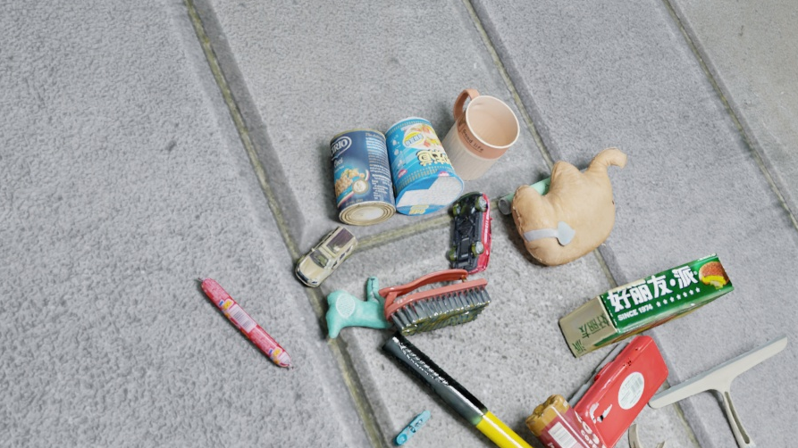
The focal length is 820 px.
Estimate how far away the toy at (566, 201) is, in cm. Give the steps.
Edge pixels: (561, 161), (561, 265)
Actual span ≈ 15.4 cm
Span in the image = 265 − 161 = 104 px
Depth = focal length × actual span / span in the image = 820 × 15.4 / 104 = 121.4 cm
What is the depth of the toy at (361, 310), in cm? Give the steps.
Edge pixels: (325, 314), (384, 302)
Actual span ≈ 7.5 cm
Span in the image = √((384 − 325)² + (314 − 302)²) = 60 px
Depth = focal length × actual span / span in the image = 820 × 7.5 / 60 = 102.5 cm
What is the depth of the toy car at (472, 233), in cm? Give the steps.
Edge pixels: (472, 192), (470, 274)
Actual span ≈ 11.4 cm
Span in the image = √((472 − 470)² + (274 − 192)²) = 82 px
Depth = focal length × actual span / span in the image = 820 × 11.4 / 82 = 114.0 cm
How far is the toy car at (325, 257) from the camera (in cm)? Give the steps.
Edge pixels: (299, 280), (351, 232)
Actual span ≈ 8.9 cm
Span in the image = √((351 − 299)² + (280 − 232)²) = 71 px
Depth = focal length × actual span / span in the image = 820 × 8.9 / 71 = 102.8 cm
